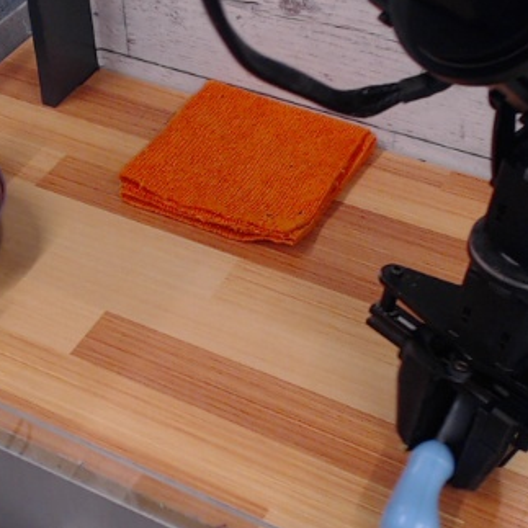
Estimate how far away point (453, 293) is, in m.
0.384
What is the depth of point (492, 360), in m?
0.354
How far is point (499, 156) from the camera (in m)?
0.326
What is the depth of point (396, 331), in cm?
39.6
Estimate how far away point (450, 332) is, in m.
0.365
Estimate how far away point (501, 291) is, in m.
0.338
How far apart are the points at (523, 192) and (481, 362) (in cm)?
7.2
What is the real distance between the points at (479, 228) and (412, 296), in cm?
4.8
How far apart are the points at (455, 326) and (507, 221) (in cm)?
5.2
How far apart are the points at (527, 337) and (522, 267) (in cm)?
2.9
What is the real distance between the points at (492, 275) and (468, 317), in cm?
3.3
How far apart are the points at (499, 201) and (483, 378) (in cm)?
8.2
